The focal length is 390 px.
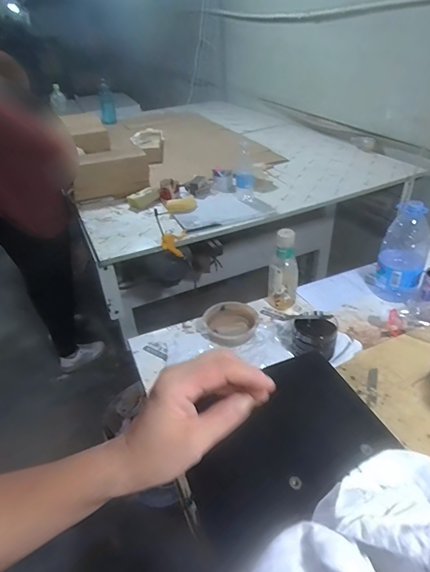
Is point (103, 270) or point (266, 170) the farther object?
point (266, 170)

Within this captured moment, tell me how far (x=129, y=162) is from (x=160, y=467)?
1.563 m

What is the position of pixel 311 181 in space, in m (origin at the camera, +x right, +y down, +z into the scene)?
(0.422, -0.457, 1.691)

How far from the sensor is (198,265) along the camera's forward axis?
1.592 metres

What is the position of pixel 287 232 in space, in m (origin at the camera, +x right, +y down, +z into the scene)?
(0.170, -0.125, 0.903)

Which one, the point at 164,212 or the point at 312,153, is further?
the point at 312,153

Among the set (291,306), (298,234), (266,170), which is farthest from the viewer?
(298,234)

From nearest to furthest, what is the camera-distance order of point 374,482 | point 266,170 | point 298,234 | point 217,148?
point 374,482 < point 266,170 < point 217,148 < point 298,234

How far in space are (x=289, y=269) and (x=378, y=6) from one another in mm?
1666

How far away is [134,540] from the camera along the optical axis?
1432 mm

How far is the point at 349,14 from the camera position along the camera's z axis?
1959 millimetres

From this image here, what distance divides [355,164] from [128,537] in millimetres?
1801

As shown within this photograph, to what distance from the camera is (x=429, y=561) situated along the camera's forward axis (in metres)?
0.255

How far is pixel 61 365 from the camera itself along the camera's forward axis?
227.9 cm

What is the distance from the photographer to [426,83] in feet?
4.992

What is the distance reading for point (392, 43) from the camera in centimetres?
191.6

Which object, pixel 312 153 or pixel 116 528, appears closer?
pixel 116 528

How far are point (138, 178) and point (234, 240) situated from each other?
0.525 metres

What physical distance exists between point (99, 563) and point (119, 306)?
36.72 inches

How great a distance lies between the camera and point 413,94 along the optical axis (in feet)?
5.167

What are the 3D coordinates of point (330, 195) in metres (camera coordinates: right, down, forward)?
(0.457, -0.361, 1.532)

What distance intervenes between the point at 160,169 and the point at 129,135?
52.3cm

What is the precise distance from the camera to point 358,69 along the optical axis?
207.7 cm
